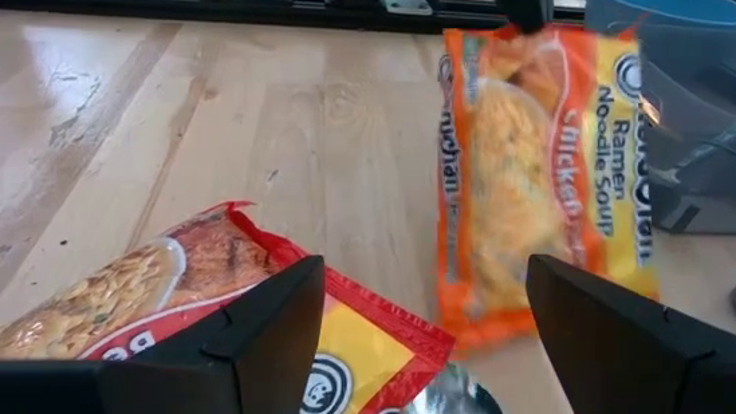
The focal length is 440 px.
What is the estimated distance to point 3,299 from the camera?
189 mm

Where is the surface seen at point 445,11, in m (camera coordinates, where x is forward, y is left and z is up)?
(0.468, -0.086, 0.217)

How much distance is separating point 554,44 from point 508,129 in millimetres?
44

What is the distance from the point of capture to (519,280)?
18.3 cm

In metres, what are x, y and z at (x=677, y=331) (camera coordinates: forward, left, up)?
(0.063, -0.047, -0.019)

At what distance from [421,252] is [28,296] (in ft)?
0.589

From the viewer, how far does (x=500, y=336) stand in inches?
7.42

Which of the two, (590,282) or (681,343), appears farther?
(590,282)

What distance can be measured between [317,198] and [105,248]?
0.109 m

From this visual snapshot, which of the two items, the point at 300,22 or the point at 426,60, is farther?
the point at 300,22

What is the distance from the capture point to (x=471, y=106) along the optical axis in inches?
7.05

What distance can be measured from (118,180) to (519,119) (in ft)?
0.725

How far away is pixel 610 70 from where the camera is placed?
19.0 cm

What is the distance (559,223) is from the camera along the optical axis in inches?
7.37

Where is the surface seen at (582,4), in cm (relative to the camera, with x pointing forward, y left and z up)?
(54.6, -28.2, 26.6)

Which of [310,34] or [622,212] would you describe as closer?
[622,212]

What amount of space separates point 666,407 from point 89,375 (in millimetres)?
71

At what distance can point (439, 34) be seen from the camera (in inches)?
18.27

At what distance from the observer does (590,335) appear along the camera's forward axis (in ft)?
0.256

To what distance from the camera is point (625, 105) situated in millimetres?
191

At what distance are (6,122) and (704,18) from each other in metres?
0.603

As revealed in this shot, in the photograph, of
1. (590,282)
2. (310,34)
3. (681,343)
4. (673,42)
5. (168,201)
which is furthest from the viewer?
(310,34)

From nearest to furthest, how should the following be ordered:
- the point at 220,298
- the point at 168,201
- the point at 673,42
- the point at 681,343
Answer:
1. the point at 681,343
2. the point at 220,298
3. the point at 168,201
4. the point at 673,42
